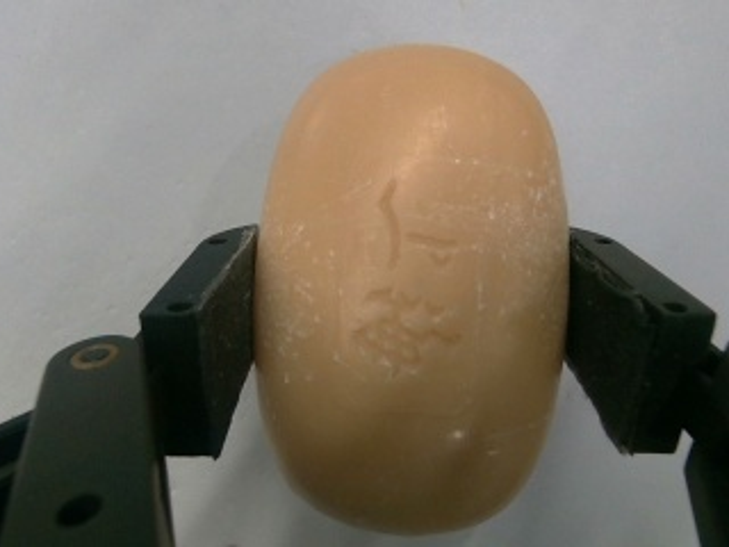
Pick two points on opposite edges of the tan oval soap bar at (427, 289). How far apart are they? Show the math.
Real size: about 5.6 cm
Endpoints: (256, 289), (566, 289)
Apparent size = 566 - 256 = 310 px
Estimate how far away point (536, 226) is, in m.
0.084
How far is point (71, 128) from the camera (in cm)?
13.1
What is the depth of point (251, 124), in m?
0.129
